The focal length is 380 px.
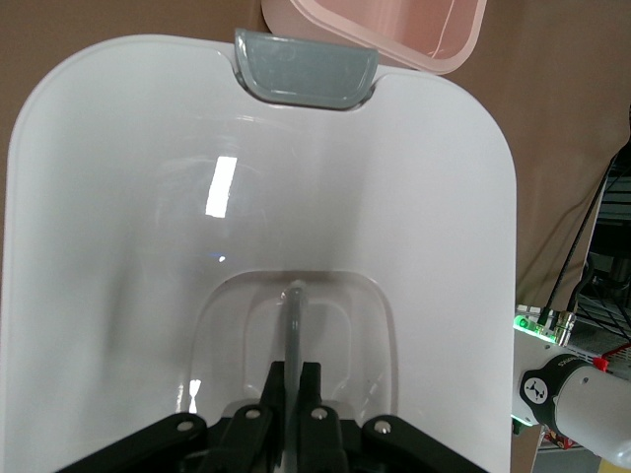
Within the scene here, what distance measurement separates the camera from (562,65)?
670mm

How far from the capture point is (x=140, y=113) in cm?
15.6

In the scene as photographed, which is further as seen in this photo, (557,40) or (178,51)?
(557,40)

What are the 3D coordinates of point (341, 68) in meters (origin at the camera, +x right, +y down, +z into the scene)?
(0.010, -0.073, 0.160)

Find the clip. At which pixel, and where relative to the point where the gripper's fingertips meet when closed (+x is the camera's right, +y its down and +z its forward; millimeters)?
(305, 69), offset (5, -134, -6)

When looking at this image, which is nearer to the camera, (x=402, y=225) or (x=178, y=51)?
(x=178, y=51)

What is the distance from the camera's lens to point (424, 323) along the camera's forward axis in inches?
7.83

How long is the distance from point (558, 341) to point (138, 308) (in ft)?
2.268

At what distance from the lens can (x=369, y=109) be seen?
0.176m

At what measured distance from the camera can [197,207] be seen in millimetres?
174

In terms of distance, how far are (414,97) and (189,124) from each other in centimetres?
10.3

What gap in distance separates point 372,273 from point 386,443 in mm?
104

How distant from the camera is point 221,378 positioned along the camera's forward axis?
0.600 ft

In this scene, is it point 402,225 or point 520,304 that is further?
point 520,304

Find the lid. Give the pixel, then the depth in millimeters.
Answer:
(118, 246), 166 millimeters

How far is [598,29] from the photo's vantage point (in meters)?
0.695

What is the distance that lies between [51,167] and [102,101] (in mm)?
32

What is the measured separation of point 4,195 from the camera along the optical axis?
0.355m

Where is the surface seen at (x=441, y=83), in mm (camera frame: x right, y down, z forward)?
(57, -74, 178)
